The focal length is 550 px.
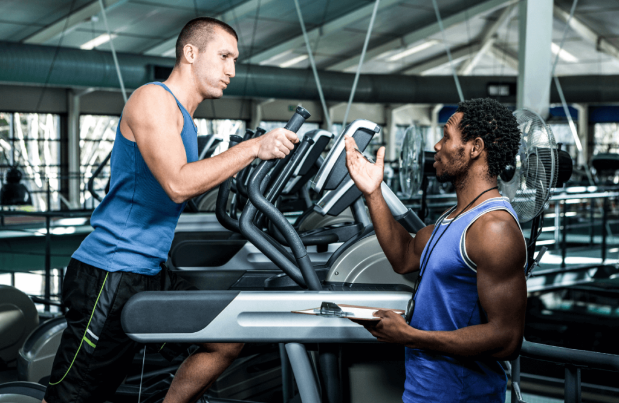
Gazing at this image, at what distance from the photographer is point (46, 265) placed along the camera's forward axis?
11.7 feet

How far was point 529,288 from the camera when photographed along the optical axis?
4109 mm

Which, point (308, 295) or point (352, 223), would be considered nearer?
point (308, 295)

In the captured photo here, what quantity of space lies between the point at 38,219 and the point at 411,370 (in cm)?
964

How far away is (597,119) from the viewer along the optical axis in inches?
608

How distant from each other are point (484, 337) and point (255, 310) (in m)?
0.51

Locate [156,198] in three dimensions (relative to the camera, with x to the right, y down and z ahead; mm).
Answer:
(-367, -8, 1325)

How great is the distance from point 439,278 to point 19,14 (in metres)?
8.28

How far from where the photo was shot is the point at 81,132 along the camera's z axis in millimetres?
12070

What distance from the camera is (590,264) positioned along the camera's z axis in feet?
15.2

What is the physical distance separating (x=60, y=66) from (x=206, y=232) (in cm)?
561

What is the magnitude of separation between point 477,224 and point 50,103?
11890mm

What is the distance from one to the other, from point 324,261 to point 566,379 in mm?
1222

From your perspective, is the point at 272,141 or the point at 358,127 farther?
the point at 358,127

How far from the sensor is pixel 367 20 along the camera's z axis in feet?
35.3

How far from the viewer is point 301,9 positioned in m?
9.34

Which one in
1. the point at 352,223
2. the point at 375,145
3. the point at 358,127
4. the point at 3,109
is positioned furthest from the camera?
the point at 375,145

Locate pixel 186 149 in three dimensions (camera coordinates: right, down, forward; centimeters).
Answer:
(-29, -12, 131)

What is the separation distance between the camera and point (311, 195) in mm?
6137

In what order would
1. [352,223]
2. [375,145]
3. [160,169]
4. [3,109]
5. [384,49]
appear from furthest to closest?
[375,145] → [384,49] → [3,109] → [352,223] → [160,169]

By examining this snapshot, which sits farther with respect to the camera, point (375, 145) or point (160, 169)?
point (375, 145)

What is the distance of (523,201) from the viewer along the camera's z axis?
179cm

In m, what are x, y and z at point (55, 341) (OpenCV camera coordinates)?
(-1.08, 0.60, 2.35)
